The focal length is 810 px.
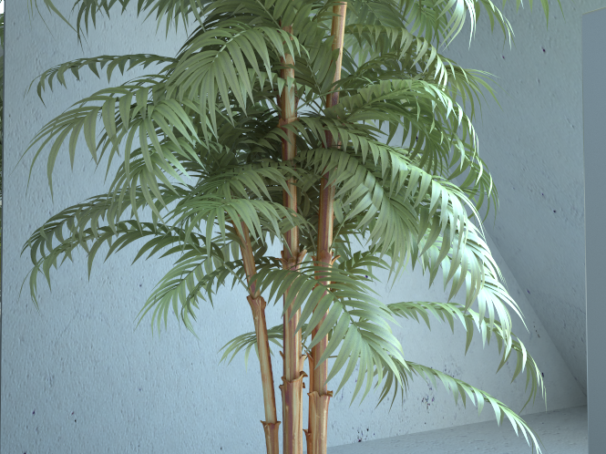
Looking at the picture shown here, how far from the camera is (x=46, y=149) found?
2.31 m

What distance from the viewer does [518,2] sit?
164 cm

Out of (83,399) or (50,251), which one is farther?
(83,399)

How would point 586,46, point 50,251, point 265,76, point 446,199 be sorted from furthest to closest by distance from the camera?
point 50,251
point 265,76
point 446,199
point 586,46

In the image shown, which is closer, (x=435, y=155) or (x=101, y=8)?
(x=435, y=155)

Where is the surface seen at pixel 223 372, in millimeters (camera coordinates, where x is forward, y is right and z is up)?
(2558, -246, -452)

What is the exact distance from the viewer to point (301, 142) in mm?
1482

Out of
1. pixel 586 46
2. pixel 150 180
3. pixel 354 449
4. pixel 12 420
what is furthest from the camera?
pixel 354 449

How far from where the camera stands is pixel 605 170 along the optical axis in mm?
386

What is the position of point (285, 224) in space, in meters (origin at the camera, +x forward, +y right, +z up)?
(1.37, -0.03, 0.00)

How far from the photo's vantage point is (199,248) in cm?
143

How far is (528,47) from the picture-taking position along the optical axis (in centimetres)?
226

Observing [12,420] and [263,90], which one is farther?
[12,420]

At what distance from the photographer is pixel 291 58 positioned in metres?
1.41

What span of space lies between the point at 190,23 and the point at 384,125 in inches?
30.2

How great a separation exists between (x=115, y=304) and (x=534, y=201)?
55.0 inches

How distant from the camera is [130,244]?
2422 millimetres

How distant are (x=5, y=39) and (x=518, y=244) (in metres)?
1.85

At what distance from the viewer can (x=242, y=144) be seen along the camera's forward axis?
1.52 meters

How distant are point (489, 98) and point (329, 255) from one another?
130 centimetres

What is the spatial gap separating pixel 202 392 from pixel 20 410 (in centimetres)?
53

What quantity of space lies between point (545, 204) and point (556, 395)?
0.94 m

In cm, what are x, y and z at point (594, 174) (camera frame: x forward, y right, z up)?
(39, 14, 3)
